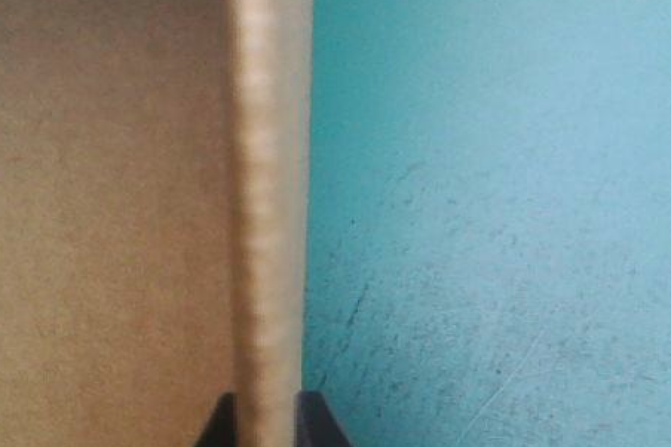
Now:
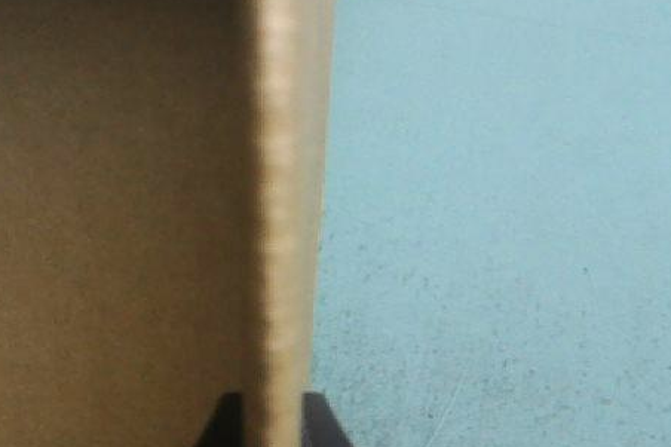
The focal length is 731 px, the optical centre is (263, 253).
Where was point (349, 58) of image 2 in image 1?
[466, 7]
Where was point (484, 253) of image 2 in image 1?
[582, 213]
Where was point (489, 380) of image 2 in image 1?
[566, 343]
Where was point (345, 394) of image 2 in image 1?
[415, 342]
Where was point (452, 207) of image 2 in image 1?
[554, 164]
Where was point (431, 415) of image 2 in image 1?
[499, 371]
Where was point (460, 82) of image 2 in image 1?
[585, 30]
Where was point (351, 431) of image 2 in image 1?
[416, 377]
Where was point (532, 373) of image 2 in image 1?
[615, 340]
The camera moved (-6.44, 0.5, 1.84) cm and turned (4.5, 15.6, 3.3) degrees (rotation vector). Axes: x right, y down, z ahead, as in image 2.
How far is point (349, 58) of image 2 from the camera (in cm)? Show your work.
Match in image 1: (466, 7)
Lens distortion: small
Without the rotation = (466, 7) rotated by (-4.5, -15.6, -3.3) degrees = (248, 72)
Parallax in x = 248 - 349 = -101 px
Pixels from centre = 248 - 263 = -15 px
Depth = (focal length · move right - pixels from centre · move ahead) / parallax = (731 · (-6.44) - (-15) · 1.84) / (-101) = (-4707.64 - (-27.6)) / (-101) = -4680.04 / (-101) = 46.3 cm
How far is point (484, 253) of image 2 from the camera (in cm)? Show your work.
Match in image 1: (582, 213)
Lens distortion: small
Without the rotation = (582, 213) rotated by (-4.5, -15.6, -3.3) degrees = (364, 260)
Parallax in x = 364 - 484 = -120 px
Pixels from centre = 364 - 263 = 101 px
Depth = (focal length · move right - pixels from centre · move ahead) / parallax = (731 · (-6.44) - 101 · 1.84) / (-120) = (-4707.64 - 185.84) / (-120) = -4893.48 / (-120) = 40.8 cm
